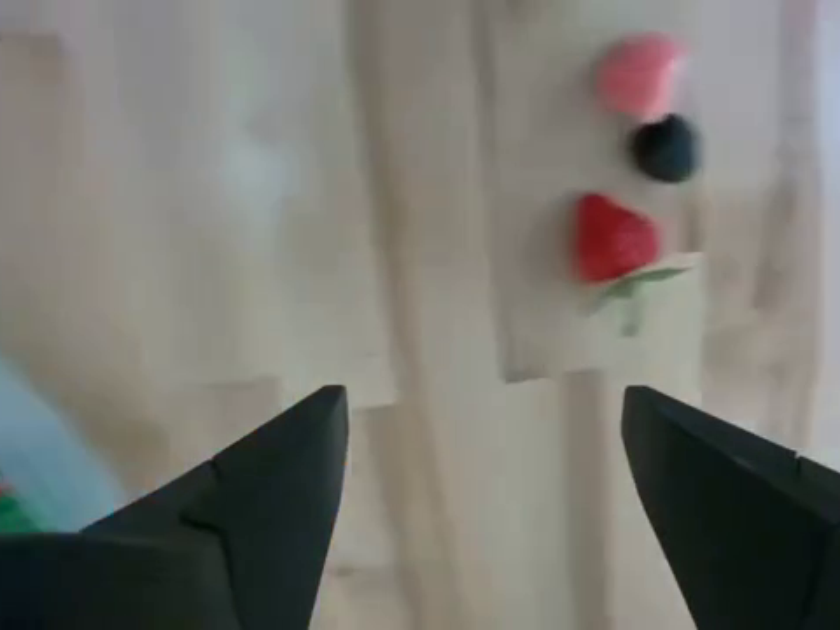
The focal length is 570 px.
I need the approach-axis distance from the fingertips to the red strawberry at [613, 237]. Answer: 11.7 cm more.
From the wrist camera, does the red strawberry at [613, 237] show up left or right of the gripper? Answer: It's right for the red strawberry at [613, 237].
